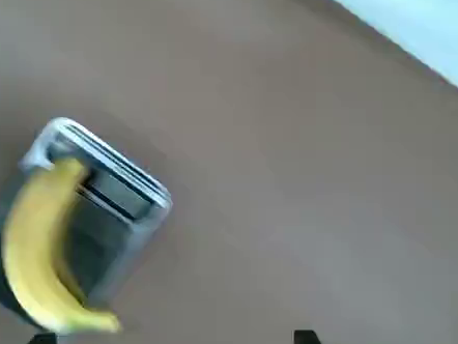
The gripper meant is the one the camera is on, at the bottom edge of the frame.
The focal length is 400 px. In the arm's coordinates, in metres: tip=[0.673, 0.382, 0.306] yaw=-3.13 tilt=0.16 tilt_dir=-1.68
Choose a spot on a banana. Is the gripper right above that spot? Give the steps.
Banana: pixel (41, 282)
Where the gripper would land: (189, 252)
Offset right in the picture ~ -0.141 m
Offset up in the picture ~ -0.020 m
Picture right, in the arm's axes = (cos(yaw), sin(yaw)) = (cos(-3.13), sin(-3.13)) = (-1.000, -0.012)
Picture up, in the arm's axes = (-sin(yaw), cos(yaw)) = (0.012, -1.000)
Move = offset right * picture right + offset up * picture up = -0.141 * (-1.000, -0.012) + (-0.020) * (0.012, -1.000) = (0.141, 0.022) m
New position = tip + move = (0.673, 0.382) + (0.141, 0.022) = (0.814, 0.404) m
Length of the move = sqrt(0.141**2 + 0.022**2) = 0.143 m
Lined up (within 0.02 m)? 0.143 >= 0.02, so no
